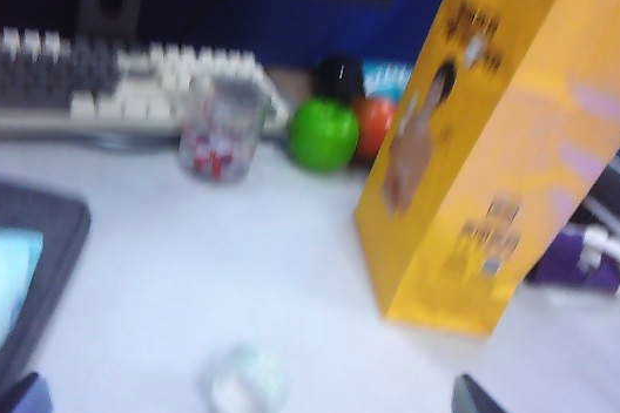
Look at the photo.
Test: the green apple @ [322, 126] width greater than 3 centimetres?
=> yes
